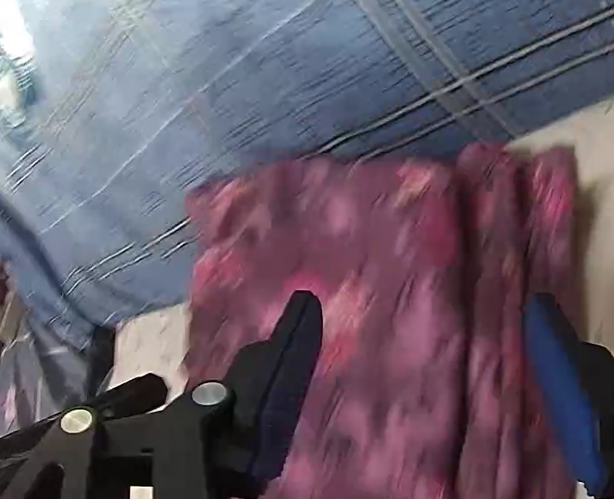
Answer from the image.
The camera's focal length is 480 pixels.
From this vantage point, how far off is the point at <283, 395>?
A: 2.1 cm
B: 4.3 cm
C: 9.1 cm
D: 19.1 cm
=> C
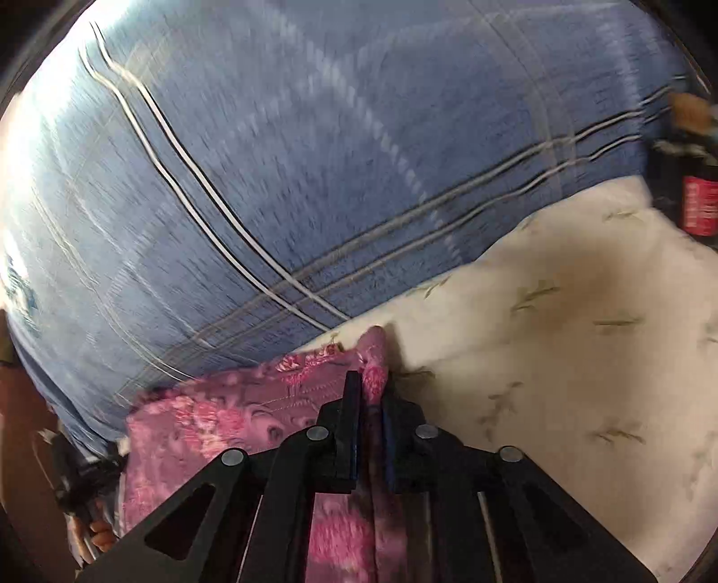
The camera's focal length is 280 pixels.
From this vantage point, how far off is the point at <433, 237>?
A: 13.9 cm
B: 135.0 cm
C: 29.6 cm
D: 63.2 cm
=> A
